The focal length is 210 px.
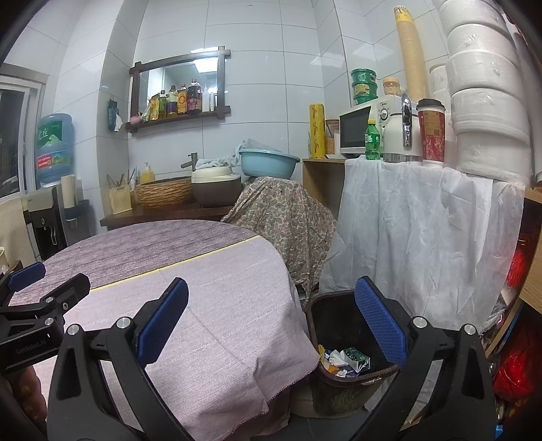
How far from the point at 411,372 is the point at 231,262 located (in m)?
0.43

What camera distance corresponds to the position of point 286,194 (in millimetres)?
1000

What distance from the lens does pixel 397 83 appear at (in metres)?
0.64

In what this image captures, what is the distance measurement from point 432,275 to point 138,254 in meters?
0.72

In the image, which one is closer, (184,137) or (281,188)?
(281,188)

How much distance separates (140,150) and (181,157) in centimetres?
33.0

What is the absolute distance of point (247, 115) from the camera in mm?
1284

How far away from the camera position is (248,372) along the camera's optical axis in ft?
0.61

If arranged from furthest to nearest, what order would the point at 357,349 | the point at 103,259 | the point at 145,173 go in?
the point at 145,173
the point at 357,349
the point at 103,259

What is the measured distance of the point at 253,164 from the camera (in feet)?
3.42

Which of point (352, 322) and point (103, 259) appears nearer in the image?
point (103, 259)

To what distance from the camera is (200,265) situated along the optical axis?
429 mm

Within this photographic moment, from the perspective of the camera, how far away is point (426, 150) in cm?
40.7

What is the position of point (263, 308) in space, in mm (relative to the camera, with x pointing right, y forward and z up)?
(-14, 299, -136)

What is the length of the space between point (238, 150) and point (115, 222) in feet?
2.61

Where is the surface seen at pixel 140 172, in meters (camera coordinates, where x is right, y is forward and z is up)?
(-0.928, 1.241, 0.333)

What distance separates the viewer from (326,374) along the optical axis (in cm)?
30.6

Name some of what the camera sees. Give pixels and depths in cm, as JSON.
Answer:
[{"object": "bin", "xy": [342, 319], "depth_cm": 56.4}]
